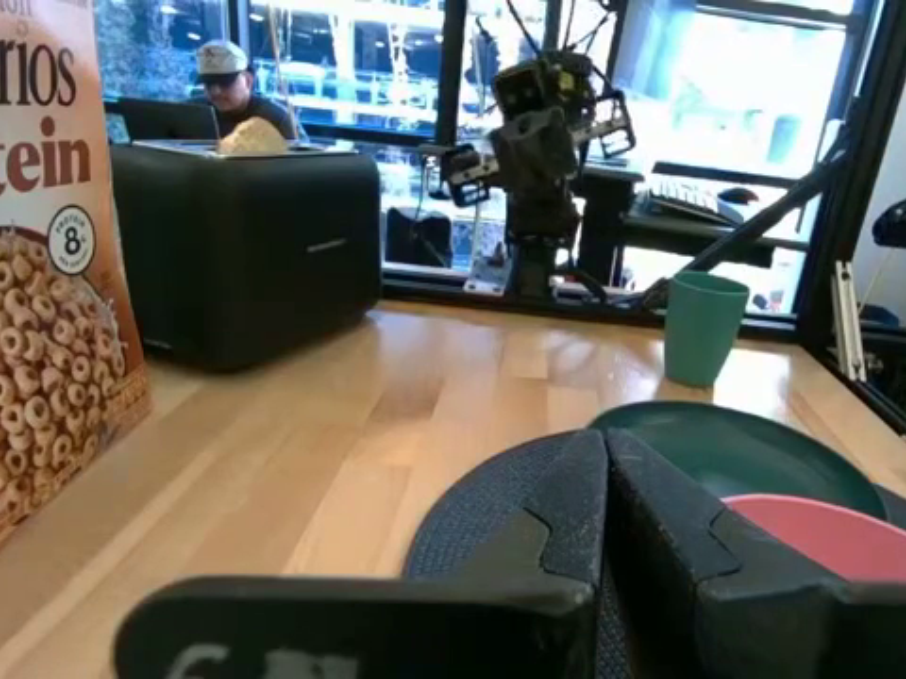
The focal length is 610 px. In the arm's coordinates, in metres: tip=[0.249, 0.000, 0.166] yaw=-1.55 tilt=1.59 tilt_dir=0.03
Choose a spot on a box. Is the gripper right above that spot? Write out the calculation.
Box: at (38, 370)
Spot straight below the gripper: below the picture
Gap right in the picture ~ -0.275 m
Gap up in the picture ~ 0.208 m
Picture right, in the arm's axes = (cos(yaw), sin(yaw)) = (cos(-1.55), sin(-1.55)) = (0.021, -1.000)
Picture up, in the arm's axes = (-sin(yaw), cos(yaw)) = (1.000, 0.021)
Move = gap right * picture right + gap up * picture up = -0.275 * (0.021, -1.000) + 0.208 * (1.000, 0.021) = (0.202, 0.279) m
New position = tip + move = (0.249, 0.000) + (0.202, 0.279) = (0.451, 0.279) m
Length of the move = sqrt(0.202**2 + 0.279**2) = 0.344 m
Lined up (within 0.02 m)? 0.344 >= 0.02, so no
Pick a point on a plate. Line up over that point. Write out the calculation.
Plate: at (748, 455)
Spot straight below the gripper: below the picture
Gap right in the picture ~ 0.162 m
Gap up in the picture ~ 0.308 m
Picture right, in the arm's axes = (cos(yaw), sin(yaw)) = (cos(-1.55), sin(-1.55)) = (0.021, -1.000)
Picture up, in the arm's axes = (-sin(yaw), cos(yaw)) = (1.000, 0.021)
Move = gap right * picture right + gap up * picture up = 0.162 * (0.021, -1.000) + 0.308 * (1.000, 0.021) = (0.311, -0.156) m
New position = tip + move = (0.249, 0.000) + (0.311, -0.156) = (0.560, -0.156) m
Length of the move = sqrt(0.311**2 + (-0.156)**2) = 0.348 m
Lined up already (within 0.02 m)? 0.348 >= 0.02, so no
